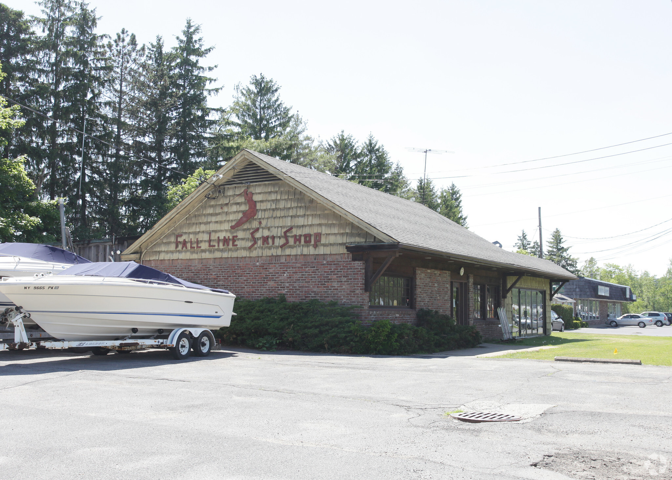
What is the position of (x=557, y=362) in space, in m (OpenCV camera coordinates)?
(4.88, 2.70, 12.69)

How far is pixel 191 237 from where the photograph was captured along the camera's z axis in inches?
786

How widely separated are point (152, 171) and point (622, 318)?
144ft

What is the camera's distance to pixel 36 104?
35.9 meters

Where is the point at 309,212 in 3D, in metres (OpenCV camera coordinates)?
(-0.81, -0.85, 17.48)

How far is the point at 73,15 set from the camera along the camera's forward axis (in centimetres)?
3766

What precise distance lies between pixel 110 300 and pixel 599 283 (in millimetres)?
53303

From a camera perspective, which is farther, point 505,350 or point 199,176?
point 199,176

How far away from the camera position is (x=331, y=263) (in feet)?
55.0

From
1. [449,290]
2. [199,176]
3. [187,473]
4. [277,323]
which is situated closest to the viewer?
[187,473]

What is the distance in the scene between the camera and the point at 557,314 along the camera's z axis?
39.9 m

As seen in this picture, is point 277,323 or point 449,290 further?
point 449,290

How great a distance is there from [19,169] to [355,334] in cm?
1888

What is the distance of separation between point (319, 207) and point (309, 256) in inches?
59.4

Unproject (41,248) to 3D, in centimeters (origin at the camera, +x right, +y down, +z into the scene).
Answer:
(-766, 23, 1501)

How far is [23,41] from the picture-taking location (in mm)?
36094

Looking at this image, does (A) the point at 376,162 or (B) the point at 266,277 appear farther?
(A) the point at 376,162

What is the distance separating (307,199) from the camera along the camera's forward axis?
57.6 feet

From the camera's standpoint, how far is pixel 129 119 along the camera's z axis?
41.0 m

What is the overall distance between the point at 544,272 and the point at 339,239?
37.8 ft

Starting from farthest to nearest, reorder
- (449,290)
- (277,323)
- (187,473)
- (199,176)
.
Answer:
(199,176) → (449,290) → (277,323) → (187,473)

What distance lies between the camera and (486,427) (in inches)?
243

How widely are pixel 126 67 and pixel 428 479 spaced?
42.9 meters
